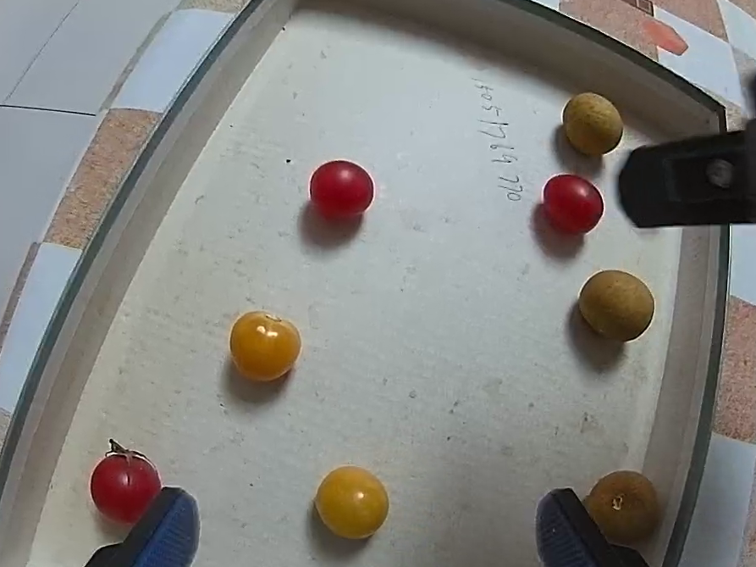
The yellow tomato @ 351,503 width? I need it in cm.
~2.2 cm
Give me the depth of the shallow tray @ 714,319. I need it in cm.
~16.1 cm
I'd like to know the distance between the shallow tray @ 714,319 and the yellow tomato @ 351,503. I need it in cm.
~14.4 cm
